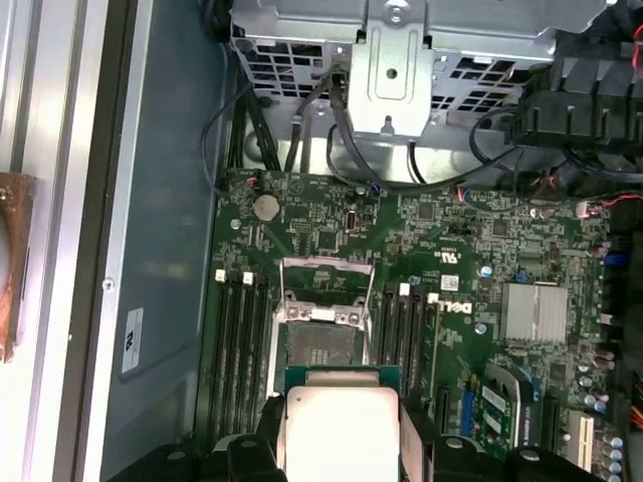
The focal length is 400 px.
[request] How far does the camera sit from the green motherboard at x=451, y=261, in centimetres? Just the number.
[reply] 30.7
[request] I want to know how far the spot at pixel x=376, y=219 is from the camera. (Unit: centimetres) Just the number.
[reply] 31.0
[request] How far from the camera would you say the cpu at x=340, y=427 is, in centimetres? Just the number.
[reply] 14.9
